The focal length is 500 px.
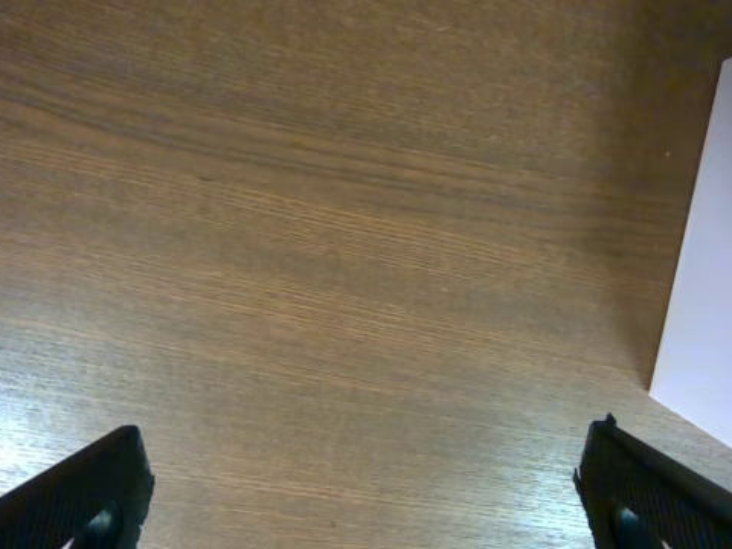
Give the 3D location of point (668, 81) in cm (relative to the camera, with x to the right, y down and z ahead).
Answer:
(16.1, -10.3, 26.1)

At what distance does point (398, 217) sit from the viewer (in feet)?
0.867

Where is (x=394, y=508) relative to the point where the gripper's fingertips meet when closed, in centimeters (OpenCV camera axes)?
(1.7, 10.4, 19.4)

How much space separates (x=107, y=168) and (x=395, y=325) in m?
0.171

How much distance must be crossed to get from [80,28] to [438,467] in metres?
0.300

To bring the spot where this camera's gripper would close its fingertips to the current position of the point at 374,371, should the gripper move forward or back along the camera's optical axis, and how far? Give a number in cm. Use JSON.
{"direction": "forward", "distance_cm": 18.2}

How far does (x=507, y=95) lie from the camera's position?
0.847ft

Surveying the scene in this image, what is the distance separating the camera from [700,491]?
0.216 feet

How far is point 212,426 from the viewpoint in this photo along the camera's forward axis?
277 mm

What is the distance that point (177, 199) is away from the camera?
257 millimetres

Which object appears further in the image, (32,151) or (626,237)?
(626,237)

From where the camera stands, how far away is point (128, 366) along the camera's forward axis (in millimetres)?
269

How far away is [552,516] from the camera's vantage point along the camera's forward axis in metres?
0.296

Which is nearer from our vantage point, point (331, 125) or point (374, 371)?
point (331, 125)

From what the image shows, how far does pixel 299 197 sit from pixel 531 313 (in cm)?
14.3

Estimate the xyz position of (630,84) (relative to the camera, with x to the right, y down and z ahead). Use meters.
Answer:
(0.140, -0.101, 0.260)

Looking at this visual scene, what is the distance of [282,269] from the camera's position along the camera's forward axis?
266mm

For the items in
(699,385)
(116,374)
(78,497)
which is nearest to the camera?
(78,497)

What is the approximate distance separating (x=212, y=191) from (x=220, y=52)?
6.9 cm

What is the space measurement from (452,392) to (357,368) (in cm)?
5.6

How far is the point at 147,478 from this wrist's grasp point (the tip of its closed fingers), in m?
0.043

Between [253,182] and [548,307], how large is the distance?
174 mm

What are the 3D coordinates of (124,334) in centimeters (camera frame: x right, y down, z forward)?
(-13.0, 3.2, 26.6)

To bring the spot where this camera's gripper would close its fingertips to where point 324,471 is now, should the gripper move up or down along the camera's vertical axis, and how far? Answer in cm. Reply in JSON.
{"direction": "down", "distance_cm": 8.0}

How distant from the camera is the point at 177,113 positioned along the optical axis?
251 mm

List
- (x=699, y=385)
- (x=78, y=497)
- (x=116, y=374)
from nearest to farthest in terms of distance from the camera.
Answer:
1. (x=78, y=497)
2. (x=699, y=385)
3. (x=116, y=374)

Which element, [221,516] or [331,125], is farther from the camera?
[221,516]
